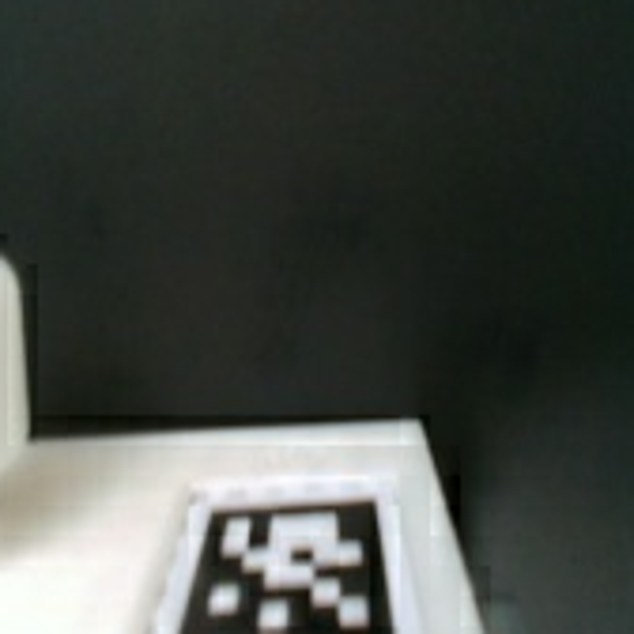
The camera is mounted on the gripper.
- Let me know the depth of the point at (424, 443). In centimetres, please.
- 8.8 cm
- Let me know the depth of the point at (213, 107). In centimetres, please.
- 8.4 cm
- Let me know the depth of the point at (224, 439). In centimetres, please.
- 8.9 cm
- Let me know the depth of the point at (156, 432). In centimetres, please.
- 9.1 cm
- Let me know the depth of the point at (458, 428). In centimetres, please.
- 9.0 cm
- Let me know the depth of the point at (364, 266). In centimetres, please.
- 8.7 cm
